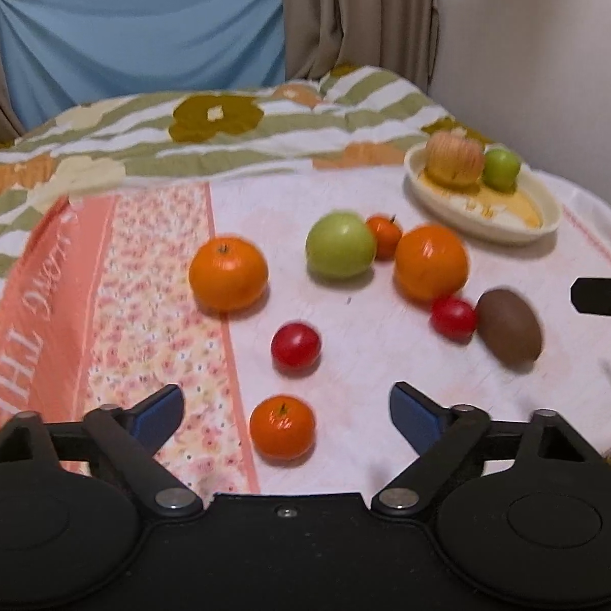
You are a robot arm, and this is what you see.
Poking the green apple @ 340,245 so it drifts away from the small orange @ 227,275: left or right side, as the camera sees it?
Left
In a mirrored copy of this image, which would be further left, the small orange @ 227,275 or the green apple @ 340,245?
The green apple
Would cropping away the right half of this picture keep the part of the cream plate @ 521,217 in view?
No
